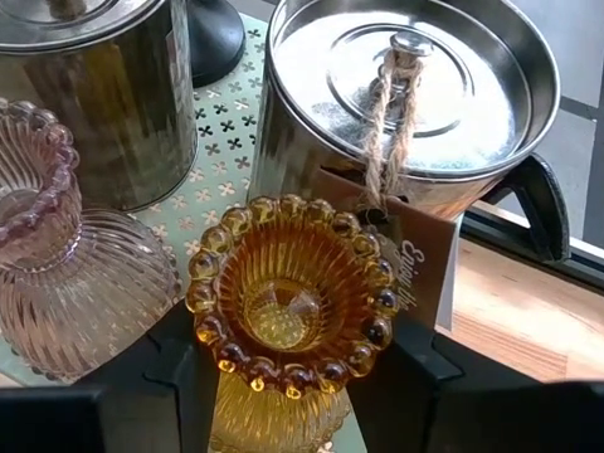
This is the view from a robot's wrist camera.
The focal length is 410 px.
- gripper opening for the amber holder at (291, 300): 39 millimeters
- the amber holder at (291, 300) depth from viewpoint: 94 millimeters
